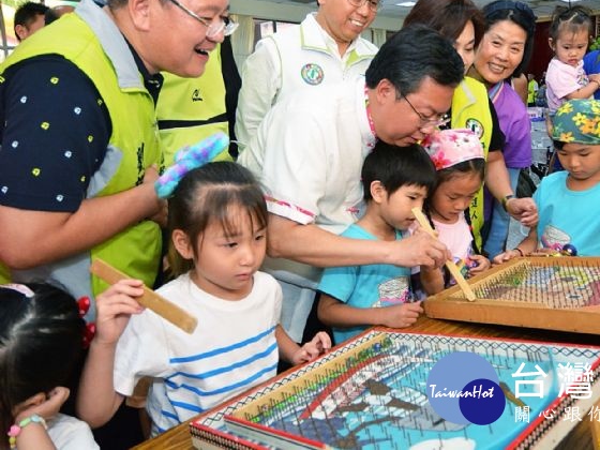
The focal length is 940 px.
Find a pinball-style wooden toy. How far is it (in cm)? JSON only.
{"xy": [585, 297], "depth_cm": 219.0}
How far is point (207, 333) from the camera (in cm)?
202.6
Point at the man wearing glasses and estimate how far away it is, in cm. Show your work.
Position in the image: (334, 160)
Edges: (283, 325), (422, 27)
Span in the image = sqrt((422 - 283)^2 + (325 - 27)^2) = 329 px
Physical span ≈ 81.3 cm
Depth = focal length * physical span / span in the image = 940 * 81.3 / 329 = 232.3 cm
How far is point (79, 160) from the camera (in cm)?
190.3
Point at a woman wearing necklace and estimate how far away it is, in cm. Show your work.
Position in the image: (500, 92)
Edges: (500, 251), (507, 0)
Span in the image = sqrt((507 - 500)^2 + (251 - 0)^2) = 251 px
Physical span ≈ 85.0 cm
Depth = focal length * physical span / span in the image = 940 * 85.0 / 251 = 318.3 cm
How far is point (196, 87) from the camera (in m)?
2.58
